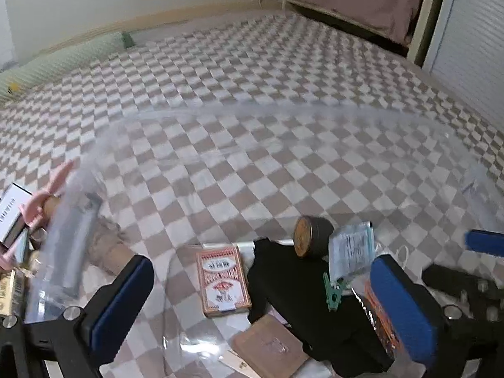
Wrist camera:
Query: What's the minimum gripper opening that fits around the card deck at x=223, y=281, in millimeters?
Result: 58 millimeters
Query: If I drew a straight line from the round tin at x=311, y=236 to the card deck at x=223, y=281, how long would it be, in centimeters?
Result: 12.2 centimeters
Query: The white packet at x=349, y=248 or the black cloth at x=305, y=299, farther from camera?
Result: the white packet
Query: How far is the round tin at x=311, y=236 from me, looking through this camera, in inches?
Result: 11.9 inches
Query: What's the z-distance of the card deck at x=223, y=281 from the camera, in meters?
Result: 0.307 meters
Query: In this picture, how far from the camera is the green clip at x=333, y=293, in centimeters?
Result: 27.3 centimeters
